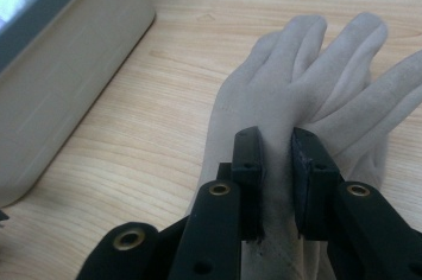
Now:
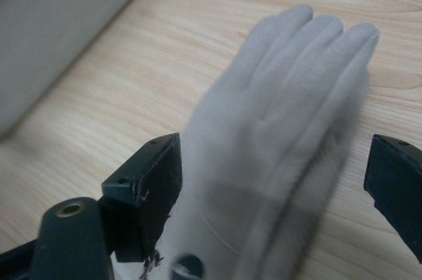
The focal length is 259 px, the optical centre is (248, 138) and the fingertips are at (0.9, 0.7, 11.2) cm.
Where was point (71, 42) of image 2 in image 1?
[88, 90]
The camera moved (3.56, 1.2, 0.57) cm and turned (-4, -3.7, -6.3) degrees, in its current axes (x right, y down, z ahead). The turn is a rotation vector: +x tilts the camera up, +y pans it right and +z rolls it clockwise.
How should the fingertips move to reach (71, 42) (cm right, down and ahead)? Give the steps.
Same point in image 1: (88, 90)
Lens distortion: small
Corrected for the turn = (88, 90) rotated by (4, 3.7, 6.3) degrees = (115, 57)
Parallax in x = 115 − 71 = 44 px
Pixels from centre = 115 − 248 = -133 px
Depth = (focal length × move right − pixels from centre × move ahead) / parallax = (259 × 3.56 − (-133) × 0.57) / 44 = (922.04 − (-75.81)) / 44 = 997.85 / 44 = 22.7 cm
Right of the camera ≈ -15.6 cm
Down from the camera ≈ -8.6 cm
From the fingertips = (right, down, depth) − fingertips = (-15.6, -8.6, 22.7) − (0.9, 0.7, 11.2) = (-16.5, -9.3, 11.5) cm
Between the fingers? no
